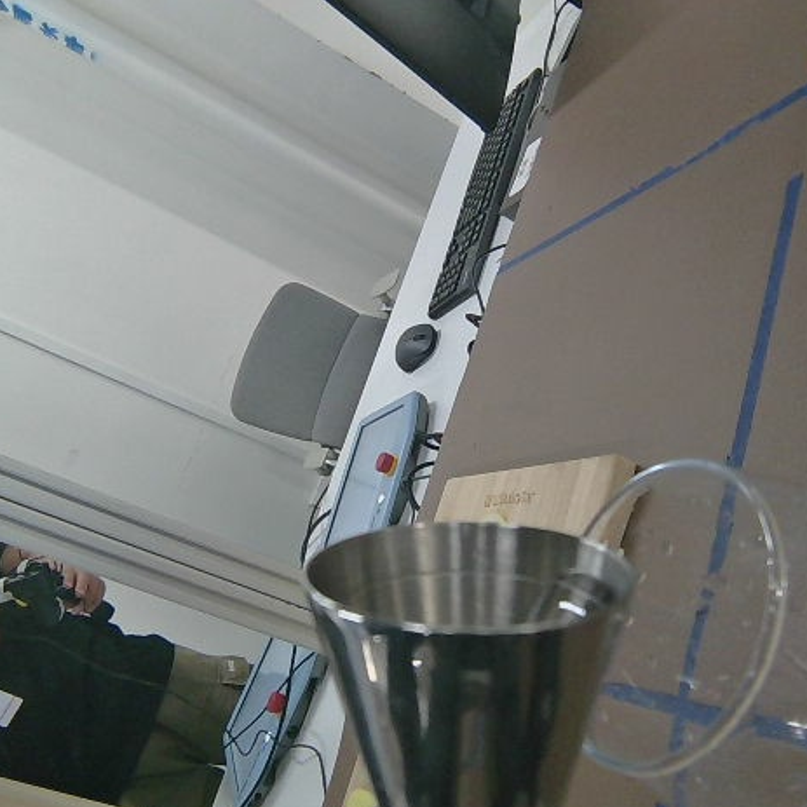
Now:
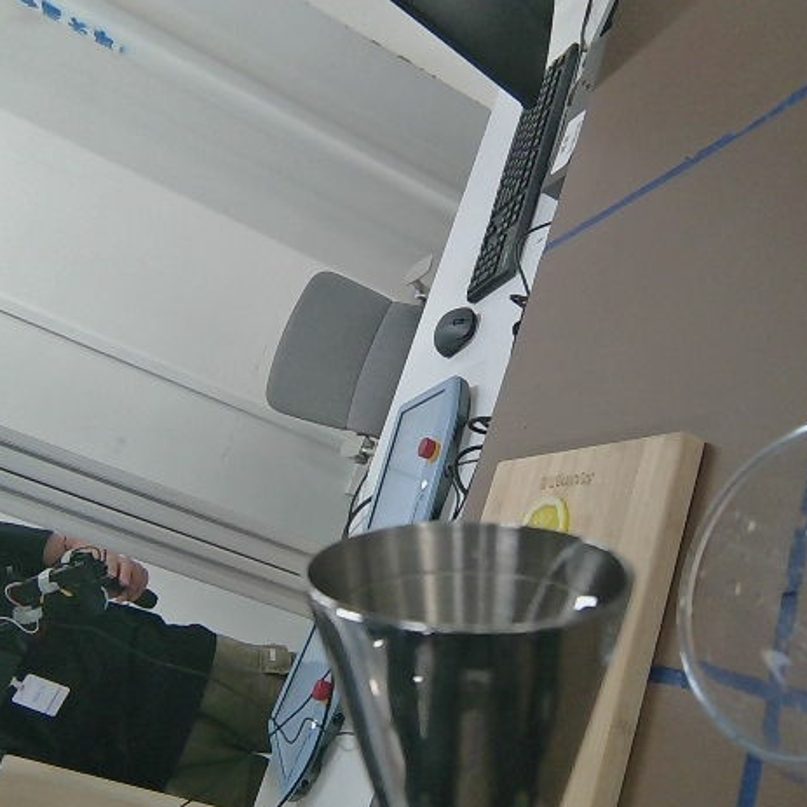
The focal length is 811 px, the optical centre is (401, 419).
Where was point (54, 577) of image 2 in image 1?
[9, 587]
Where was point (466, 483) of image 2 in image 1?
[419, 499]
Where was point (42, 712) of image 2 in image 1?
out of view
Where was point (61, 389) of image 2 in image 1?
[23, 396]
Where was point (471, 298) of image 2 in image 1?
[432, 315]
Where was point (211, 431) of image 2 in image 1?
[175, 440]
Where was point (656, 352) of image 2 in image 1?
[596, 376]
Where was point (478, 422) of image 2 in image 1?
[432, 438]
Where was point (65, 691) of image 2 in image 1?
[18, 701]
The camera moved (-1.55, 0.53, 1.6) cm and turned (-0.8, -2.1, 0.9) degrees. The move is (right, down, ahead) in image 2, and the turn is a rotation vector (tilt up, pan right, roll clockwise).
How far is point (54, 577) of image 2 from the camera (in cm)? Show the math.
In image 1: (9, 587)
Lens distortion: small
Corrected for the turn = (9, 587) rotated by (0.8, 2.1, -0.9) degrees = (49, 578)
Disparity in x = 49 - 54 = -5 px, too small to triangulate
Depth: about 119.5 cm
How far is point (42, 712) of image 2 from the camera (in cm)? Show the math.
In image 1: out of view, so can't triangulate
Depth: about 153.5 cm
